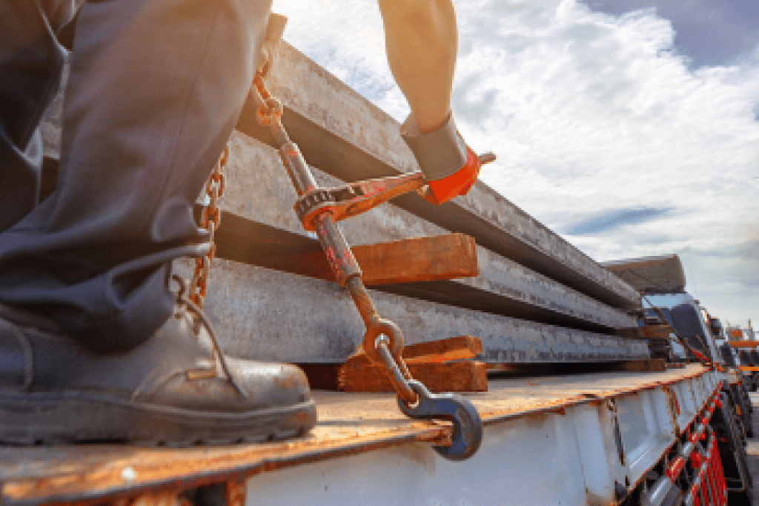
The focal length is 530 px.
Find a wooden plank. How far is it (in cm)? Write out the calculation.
Position in the image: (393, 260)
Edge pixels: (258, 264), (475, 257)
Size in pixels = √((475 − 258)² + (264 − 257)²) = 217 px
Actual size ≈ 45.0 cm
Depth = focal length × actual size ÷ size in pixels = 530 × 45.0 ÷ 217 = 109.9 cm
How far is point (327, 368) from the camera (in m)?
1.113
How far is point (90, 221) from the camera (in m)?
0.492
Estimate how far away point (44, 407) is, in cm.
46.6
